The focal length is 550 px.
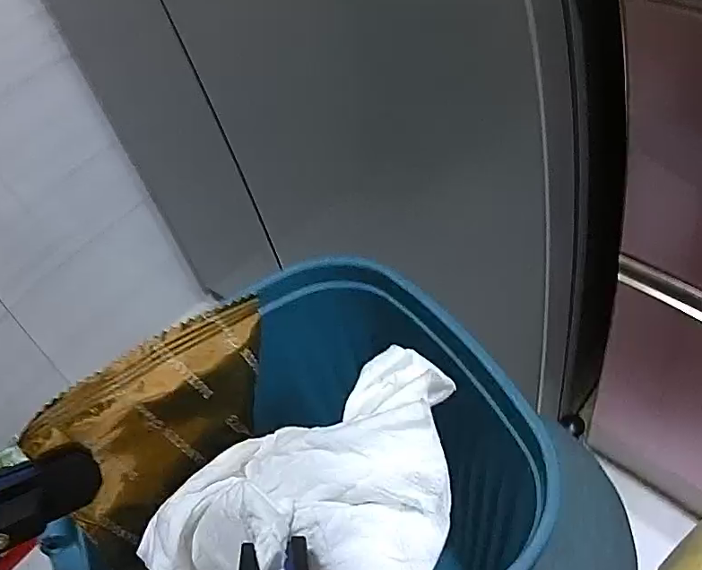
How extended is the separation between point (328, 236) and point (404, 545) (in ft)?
2.447

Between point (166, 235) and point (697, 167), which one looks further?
point (166, 235)

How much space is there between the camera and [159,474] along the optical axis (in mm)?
170

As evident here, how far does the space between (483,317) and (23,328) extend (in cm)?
100.2

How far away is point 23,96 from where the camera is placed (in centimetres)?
95.2

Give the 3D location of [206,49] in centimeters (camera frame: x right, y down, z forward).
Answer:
(-18.8, -34.8, 72.1)

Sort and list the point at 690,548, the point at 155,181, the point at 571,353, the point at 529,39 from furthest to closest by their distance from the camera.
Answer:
the point at 155,181
the point at 571,353
the point at 529,39
the point at 690,548

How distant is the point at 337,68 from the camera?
594 mm

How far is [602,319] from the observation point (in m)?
0.733

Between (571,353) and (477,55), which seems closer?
(477,55)

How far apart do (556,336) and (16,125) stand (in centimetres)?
105.9

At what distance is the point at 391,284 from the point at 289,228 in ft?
2.197

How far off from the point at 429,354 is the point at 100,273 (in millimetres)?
1151

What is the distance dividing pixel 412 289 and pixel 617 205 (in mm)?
491

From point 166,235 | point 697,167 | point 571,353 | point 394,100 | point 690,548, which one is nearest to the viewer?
point 690,548

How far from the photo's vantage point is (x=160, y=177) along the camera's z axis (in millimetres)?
1136

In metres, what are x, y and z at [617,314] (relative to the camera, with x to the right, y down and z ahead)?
(0.345, 0.019, 0.656)

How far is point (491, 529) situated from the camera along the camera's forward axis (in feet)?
0.791

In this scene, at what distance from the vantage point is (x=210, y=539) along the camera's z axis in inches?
4.92

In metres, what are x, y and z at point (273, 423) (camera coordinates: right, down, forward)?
(-0.047, 0.084, 0.325)

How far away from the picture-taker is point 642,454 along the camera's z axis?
75.4cm

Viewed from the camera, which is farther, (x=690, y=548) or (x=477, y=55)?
(x=477, y=55)

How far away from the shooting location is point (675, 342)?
0.601 metres
